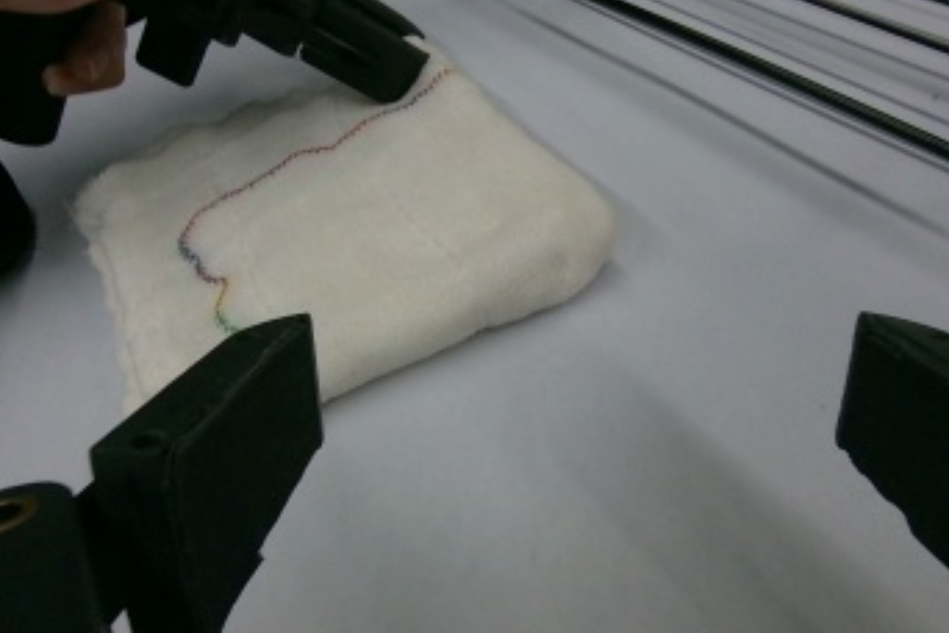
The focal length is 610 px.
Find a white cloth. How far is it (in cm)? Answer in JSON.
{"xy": [392, 220], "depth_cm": 18.3}
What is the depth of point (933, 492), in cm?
7.7
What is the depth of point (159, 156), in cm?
22.5
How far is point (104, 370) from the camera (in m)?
0.193
